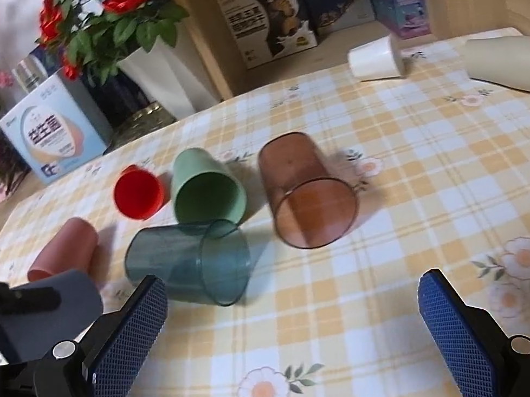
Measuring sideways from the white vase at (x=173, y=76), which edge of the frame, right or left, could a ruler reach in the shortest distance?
Left.

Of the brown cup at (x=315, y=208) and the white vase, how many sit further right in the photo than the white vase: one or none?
One.

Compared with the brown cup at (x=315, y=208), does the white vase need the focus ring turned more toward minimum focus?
No.

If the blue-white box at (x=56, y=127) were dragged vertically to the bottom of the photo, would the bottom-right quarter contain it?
No.

